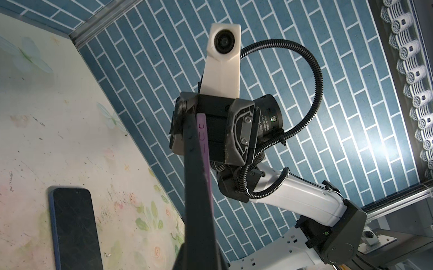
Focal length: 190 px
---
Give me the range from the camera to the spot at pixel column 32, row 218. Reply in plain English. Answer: I'd say 0.235 meters.
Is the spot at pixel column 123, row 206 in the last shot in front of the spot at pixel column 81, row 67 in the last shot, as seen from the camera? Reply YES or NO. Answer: YES
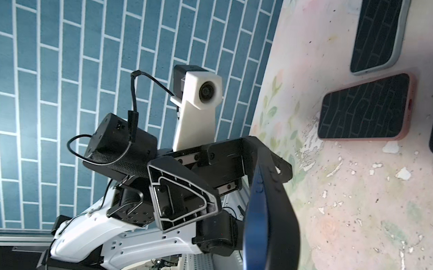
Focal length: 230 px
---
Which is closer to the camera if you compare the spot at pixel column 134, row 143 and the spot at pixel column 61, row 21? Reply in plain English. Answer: That would be the spot at pixel column 134, row 143.
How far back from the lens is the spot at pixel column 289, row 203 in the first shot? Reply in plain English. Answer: Estimated at 0.317 meters.
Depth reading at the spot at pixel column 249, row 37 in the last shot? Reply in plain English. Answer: Around 0.710 meters.
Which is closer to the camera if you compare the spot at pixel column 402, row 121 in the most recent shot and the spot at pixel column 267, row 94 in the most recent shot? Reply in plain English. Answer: The spot at pixel column 402, row 121 in the most recent shot is the nearer one.
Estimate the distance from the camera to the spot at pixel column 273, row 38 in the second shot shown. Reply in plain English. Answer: Maybe 0.661 meters.
